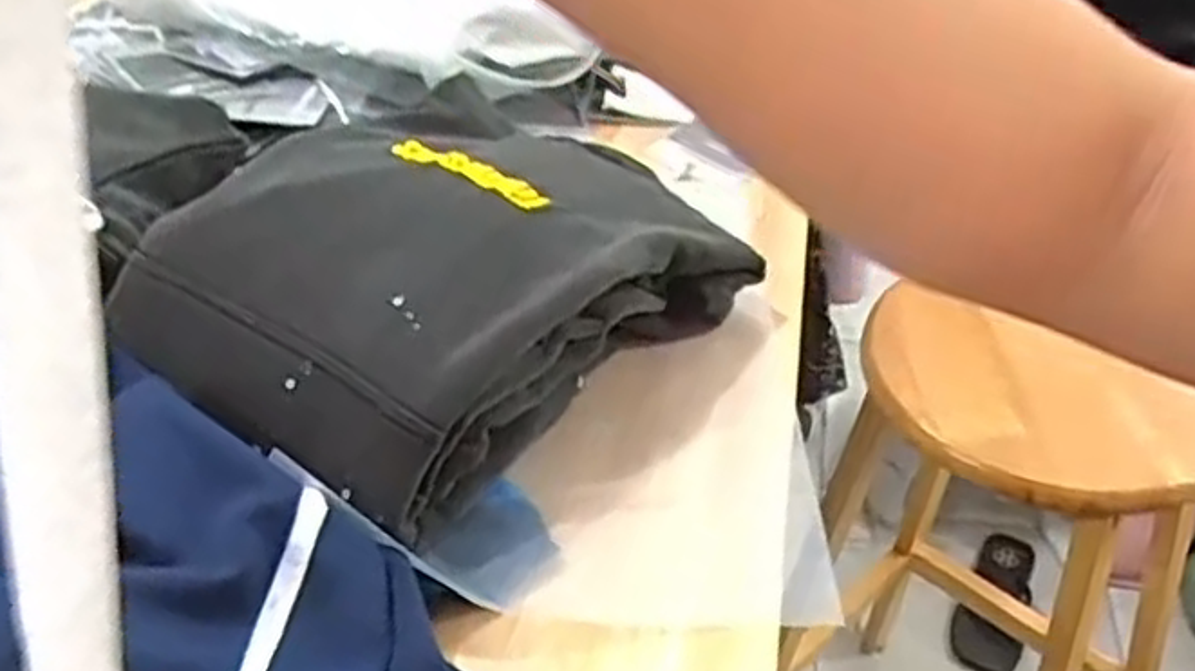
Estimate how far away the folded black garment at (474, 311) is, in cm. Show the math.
Edge pixels: (107, 323), (762, 262)
True size ~ 38.1 cm
Apparent size = sqrt((762 - 107)**2 + (323 - 262)**2) = 658 px
Focal length ~ 1110 px
Depth = focal length * true size / apparent size = 1110 * 38.1 / 658 = 64.3 cm
